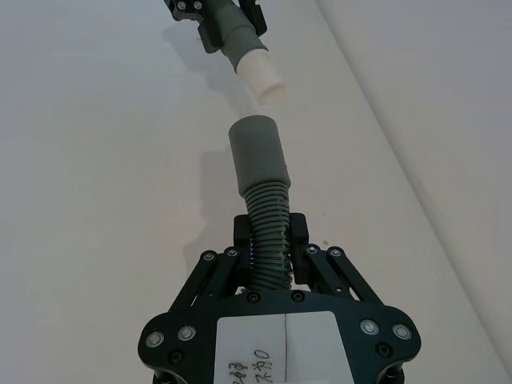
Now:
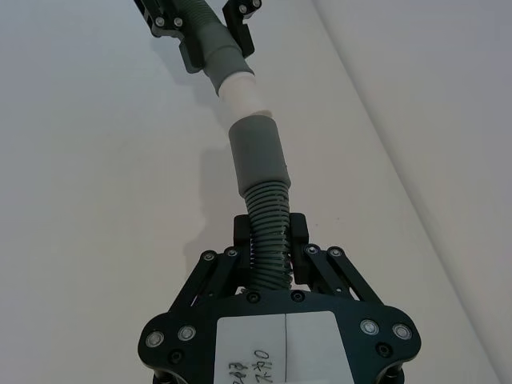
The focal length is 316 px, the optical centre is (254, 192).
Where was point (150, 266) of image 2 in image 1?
[160, 254]
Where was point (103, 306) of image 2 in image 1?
[116, 291]
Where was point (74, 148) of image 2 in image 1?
[85, 142]
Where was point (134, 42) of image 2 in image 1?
[140, 40]
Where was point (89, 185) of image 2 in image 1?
[100, 177]
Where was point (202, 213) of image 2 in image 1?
[209, 203]
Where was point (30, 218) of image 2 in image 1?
[44, 209]
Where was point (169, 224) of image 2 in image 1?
[177, 213]
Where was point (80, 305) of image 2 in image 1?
[94, 290]
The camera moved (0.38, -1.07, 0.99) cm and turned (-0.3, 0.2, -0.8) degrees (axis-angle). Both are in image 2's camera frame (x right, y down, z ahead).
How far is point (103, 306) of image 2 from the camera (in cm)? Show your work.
In image 1: (116, 291)
Lens distortion: small
Without the rotation = (116, 291) rotated by (0.3, -0.2, 0.8) degrees = (114, 287)
Parallax in y = 287 - 306 = -19 px
Pixels from centre = 287 - 192 = 95 px
Depth = (focal length * move down - pixels from centre * move ahead) / parallax = (316 * (-1.07) - 95 * 0.99) / (-19) = (-338.12 - 94.05) / (-19) = -432.17 / (-19) = 22.7 cm
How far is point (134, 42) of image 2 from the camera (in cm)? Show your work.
In image 1: (140, 40)
Lens distortion: small
Without the rotation = (140, 40) rotated by (0.3, -0.2, 0.8) degrees = (141, 36)
Parallax in x = 141 - 134 = 7 px, too small to triangulate
Depth: about 32.6 cm
